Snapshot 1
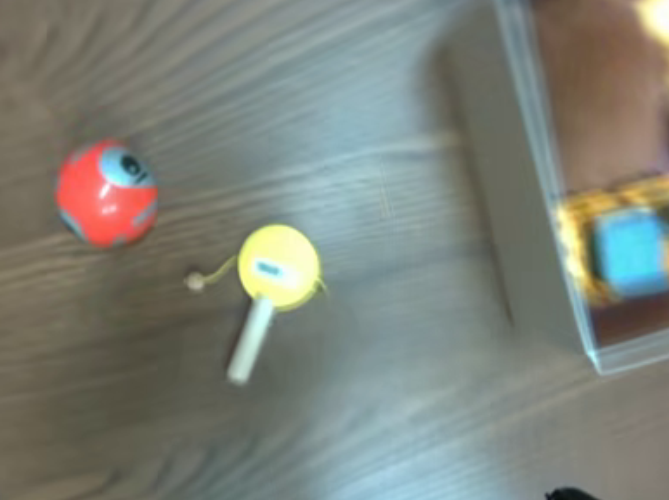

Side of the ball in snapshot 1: left.
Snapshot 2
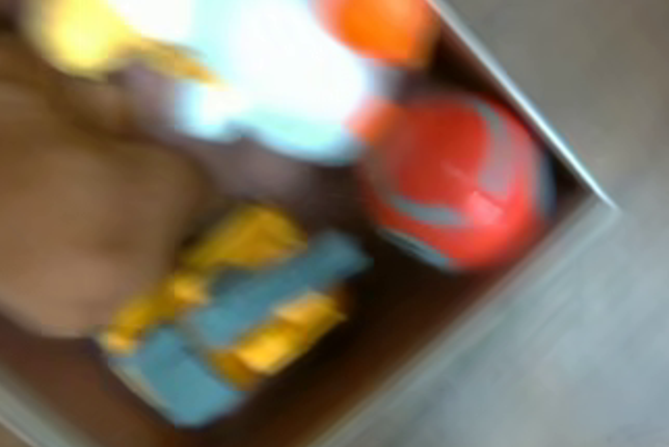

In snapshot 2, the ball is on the right.
